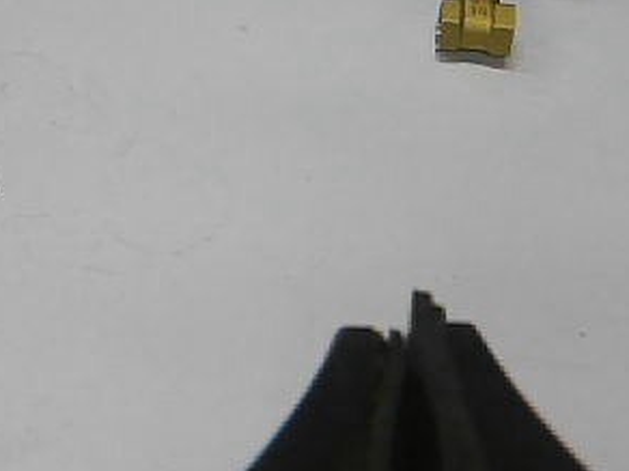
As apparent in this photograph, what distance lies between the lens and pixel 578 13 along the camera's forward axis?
50.4 cm

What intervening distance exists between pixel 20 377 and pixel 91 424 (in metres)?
0.031

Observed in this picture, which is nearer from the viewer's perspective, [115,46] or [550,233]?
[550,233]

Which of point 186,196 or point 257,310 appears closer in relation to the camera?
point 257,310

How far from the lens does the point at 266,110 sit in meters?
0.454

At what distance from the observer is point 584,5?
0.510 metres

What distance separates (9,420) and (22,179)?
0.344 feet

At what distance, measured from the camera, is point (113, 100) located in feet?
1.488

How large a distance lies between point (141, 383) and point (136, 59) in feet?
0.541

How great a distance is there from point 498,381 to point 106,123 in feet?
1.178

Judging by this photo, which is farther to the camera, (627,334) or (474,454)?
(627,334)

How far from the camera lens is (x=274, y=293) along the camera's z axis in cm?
39.4

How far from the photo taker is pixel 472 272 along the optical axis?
0.403 m

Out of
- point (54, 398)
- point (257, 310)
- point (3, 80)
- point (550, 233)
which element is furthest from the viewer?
point (3, 80)

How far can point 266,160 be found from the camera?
0.435 metres

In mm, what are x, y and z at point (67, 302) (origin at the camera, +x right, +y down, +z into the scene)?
(-87, 23, 388)

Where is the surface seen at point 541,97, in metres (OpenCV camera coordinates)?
(0.102, -0.062, 0.466)

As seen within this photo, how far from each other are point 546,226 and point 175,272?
146mm

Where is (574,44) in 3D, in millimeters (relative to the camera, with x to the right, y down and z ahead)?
(124, -91, 491)

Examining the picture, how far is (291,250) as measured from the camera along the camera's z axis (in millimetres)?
406

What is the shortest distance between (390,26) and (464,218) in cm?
12.0

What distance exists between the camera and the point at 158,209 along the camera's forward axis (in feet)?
1.367

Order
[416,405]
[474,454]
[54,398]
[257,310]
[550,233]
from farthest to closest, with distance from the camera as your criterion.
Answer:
[550,233] > [257,310] > [54,398] > [416,405] > [474,454]
